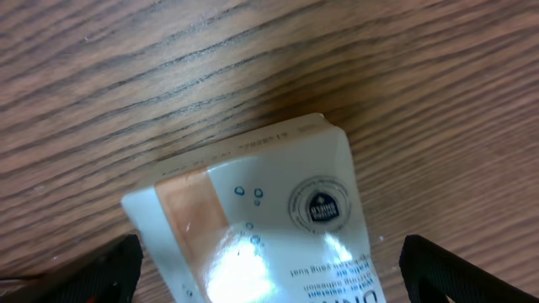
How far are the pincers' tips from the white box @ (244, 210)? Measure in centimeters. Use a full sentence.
The gap between the jaw tips and the white box is about 1.6 centimetres.
